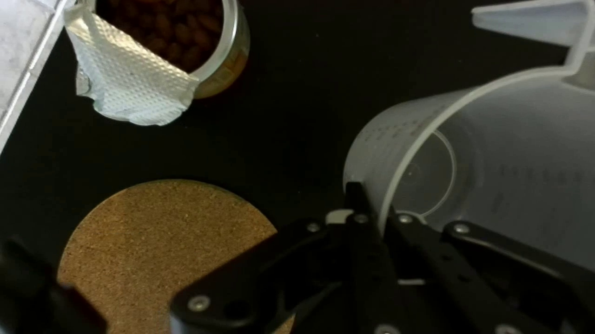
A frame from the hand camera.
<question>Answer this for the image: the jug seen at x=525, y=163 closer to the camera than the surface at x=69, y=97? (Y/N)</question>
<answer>Y</answer>
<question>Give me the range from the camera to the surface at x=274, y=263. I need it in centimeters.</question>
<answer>10.1 cm from the camera.</answer>
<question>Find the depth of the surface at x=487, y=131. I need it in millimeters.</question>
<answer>Looks like 200 mm.</answer>
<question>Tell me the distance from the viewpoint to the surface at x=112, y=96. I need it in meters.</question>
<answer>About 0.189 m.</answer>
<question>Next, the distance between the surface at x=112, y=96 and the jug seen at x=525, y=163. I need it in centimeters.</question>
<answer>About 23.1 cm.</answer>
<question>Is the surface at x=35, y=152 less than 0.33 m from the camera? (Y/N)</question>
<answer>Y</answer>
